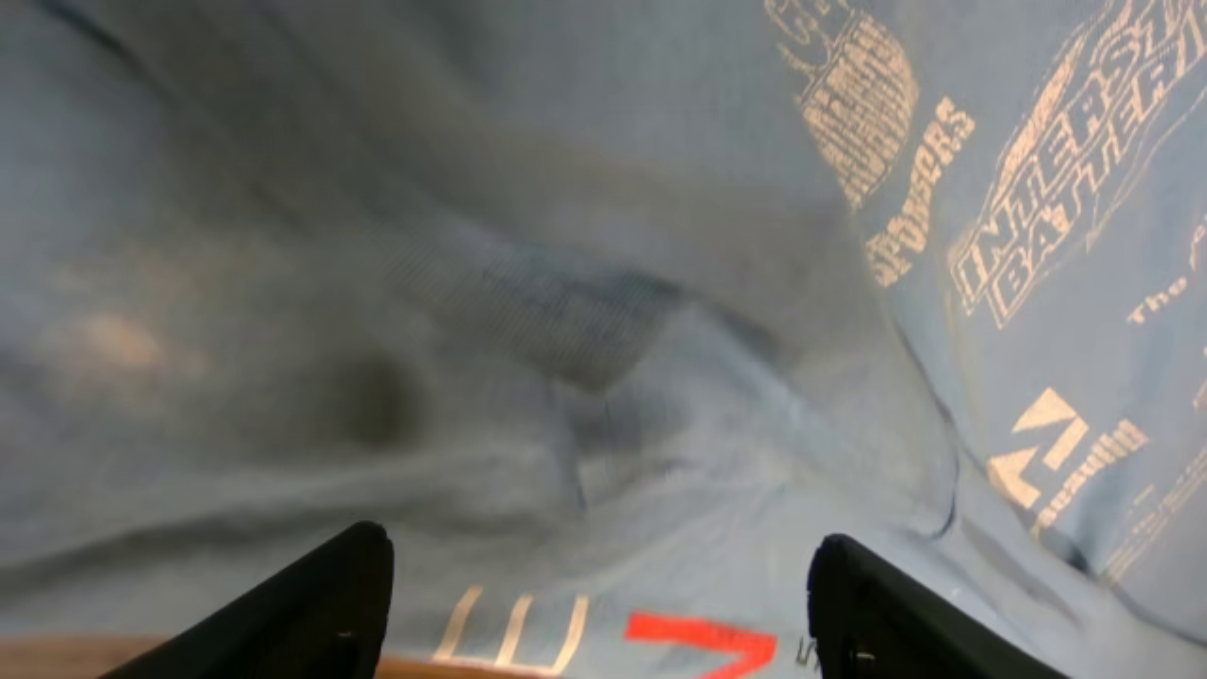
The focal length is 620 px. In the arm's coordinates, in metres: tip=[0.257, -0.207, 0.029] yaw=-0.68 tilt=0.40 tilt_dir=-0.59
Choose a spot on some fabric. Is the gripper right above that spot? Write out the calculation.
Fabric: at (627, 291)
Spot straight below the gripper: (530, 435)
Offset right in the image ≈ 0.020 m
Offset up in the image ≈ 0.029 m
Image right, in the arm's axes = (cos(yaw), sin(yaw)) = (cos(-0.68), sin(-0.68)) = (0.778, -0.629)
Image up, in the arm's axes = (-sin(yaw), cos(yaw)) = (0.629, 0.778)
Move = offset right × image right + offset up × image up = 0.020 × (0.778, -0.629) + 0.029 × (0.629, 0.778) = (0.034, 0.010) m
New position = tip + move = (0.257, -0.207) + (0.034, 0.010) = (0.291, -0.197) m
Distance to move = √(0.034² + 0.010²) = 0.035 m
Lined up (within 0.02 m)? 0.035 ≥ 0.02, so no
